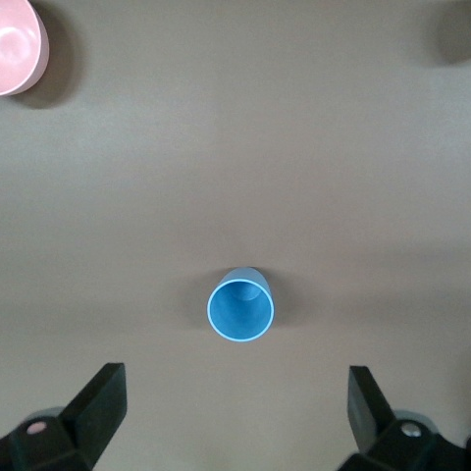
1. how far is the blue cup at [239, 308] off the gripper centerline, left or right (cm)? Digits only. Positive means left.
2.1
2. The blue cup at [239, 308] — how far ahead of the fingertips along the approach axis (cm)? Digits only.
35.7
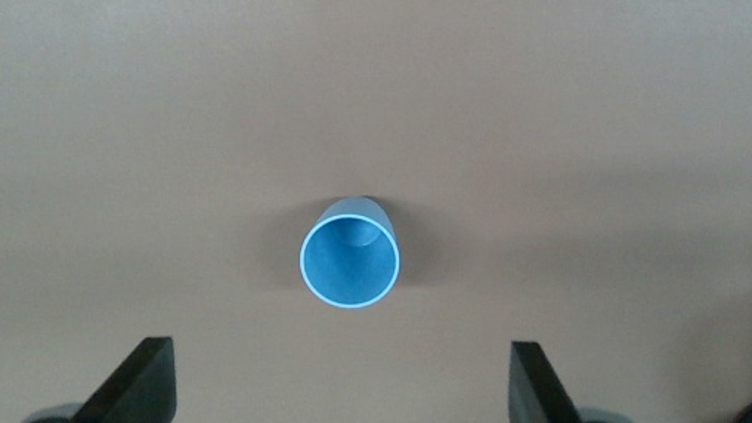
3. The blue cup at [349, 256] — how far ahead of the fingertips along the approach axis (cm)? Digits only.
36.3
